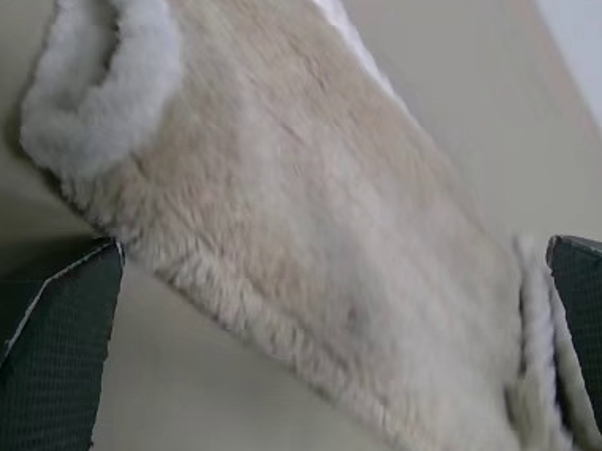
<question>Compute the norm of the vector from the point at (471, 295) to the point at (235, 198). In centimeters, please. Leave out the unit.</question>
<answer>13.7</answer>
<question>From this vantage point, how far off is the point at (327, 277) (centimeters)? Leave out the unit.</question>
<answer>14.3</answer>
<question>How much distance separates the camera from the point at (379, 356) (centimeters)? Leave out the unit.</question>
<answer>15.5</answer>
